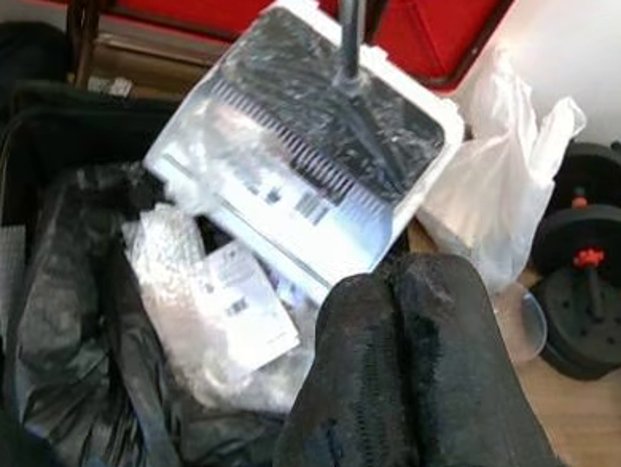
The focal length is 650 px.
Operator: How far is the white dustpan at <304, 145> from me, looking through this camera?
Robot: 65.3 cm.
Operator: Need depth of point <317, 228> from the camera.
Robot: 66.4 cm.
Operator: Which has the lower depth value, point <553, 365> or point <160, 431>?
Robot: Point <160, 431>.
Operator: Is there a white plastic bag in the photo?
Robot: Yes, there is.
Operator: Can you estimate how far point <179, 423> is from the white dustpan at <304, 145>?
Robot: 30.4 cm.
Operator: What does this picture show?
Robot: A dark gripper reaches over a black container with clear plastic packaging and black plastic in it, with a white dustpan above it and a white plastic bag and black weight plates to the right.
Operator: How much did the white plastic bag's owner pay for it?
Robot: The photo can't show what was paid for the bag.
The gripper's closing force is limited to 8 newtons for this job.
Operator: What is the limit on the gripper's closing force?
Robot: The closing force is limited to 8 newtons.
